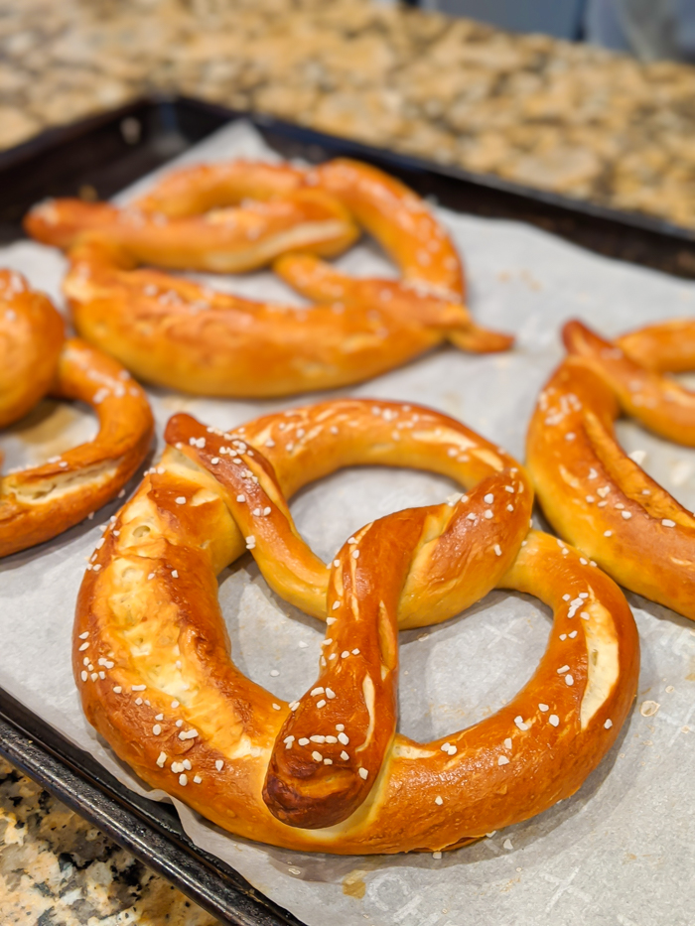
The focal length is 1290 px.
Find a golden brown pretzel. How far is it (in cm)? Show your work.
Pixel: (363, 610)
Opposite edges: (81, 587), (633, 694)
Span in pixels = √((633 - 81)² + (694 - 587)²) = 562 px
Physical span ≈ 13.5 cm
Depth = focal length · physical span / span in pixels = 1290 · 13.5 / 562 = 31.0 cm
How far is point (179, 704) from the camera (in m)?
0.299
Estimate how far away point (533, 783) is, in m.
0.293
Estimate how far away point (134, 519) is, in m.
0.330
